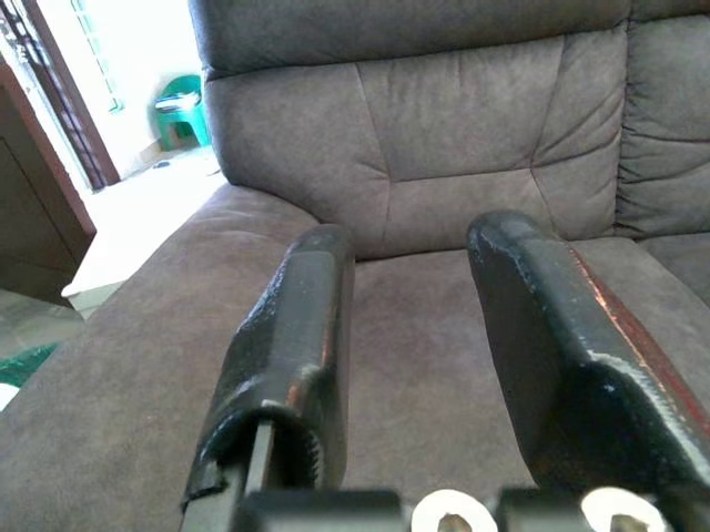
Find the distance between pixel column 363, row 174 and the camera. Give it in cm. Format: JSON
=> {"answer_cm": 72.0}
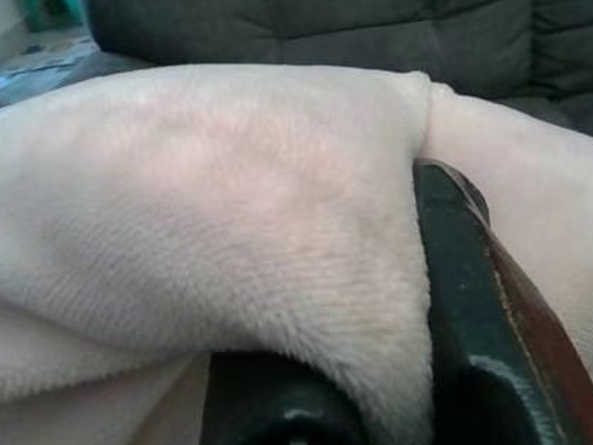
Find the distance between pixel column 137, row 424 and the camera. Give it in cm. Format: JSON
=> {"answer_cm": 7.3}
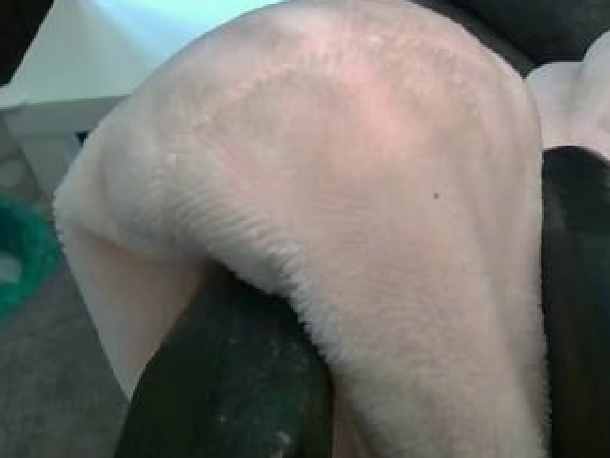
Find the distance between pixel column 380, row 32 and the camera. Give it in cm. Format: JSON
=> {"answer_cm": 6.9}
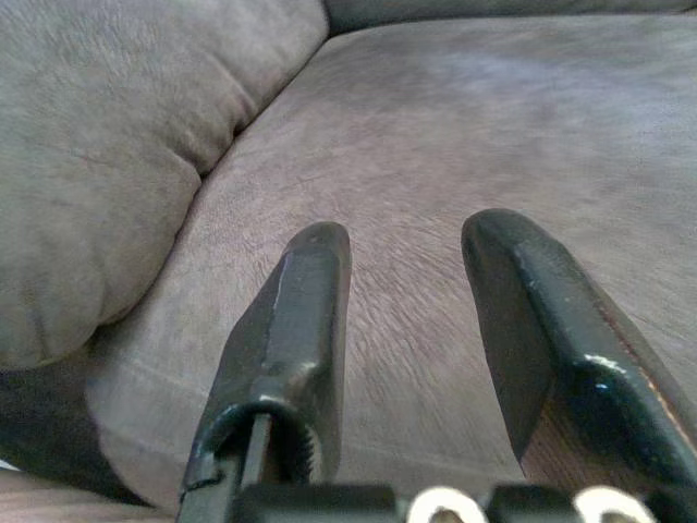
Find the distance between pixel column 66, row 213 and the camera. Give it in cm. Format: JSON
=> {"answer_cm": 18.6}
